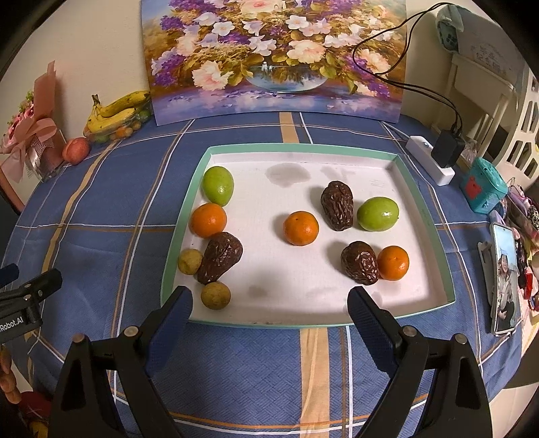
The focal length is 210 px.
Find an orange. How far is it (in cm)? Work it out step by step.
Location: (300, 227)
Edge pixels: (296, 211), (305, 245)
Size in pixels = √((305 − 296)² + (245 − 211)²) = 35 px
Physical size ≈ 3.4 cm
Depth = focal length × physical size / size in pixels = 210 × 3.4 / 35 = 20.4 cm
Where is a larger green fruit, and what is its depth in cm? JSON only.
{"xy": [379, 213], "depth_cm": 19.8}
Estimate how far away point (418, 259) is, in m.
0.200
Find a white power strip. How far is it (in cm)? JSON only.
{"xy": [418, 146], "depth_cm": 30.1}
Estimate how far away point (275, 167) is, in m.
0.284
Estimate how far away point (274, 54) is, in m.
0.303
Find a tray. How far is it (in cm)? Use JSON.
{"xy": [281, 285], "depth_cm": 19.4}
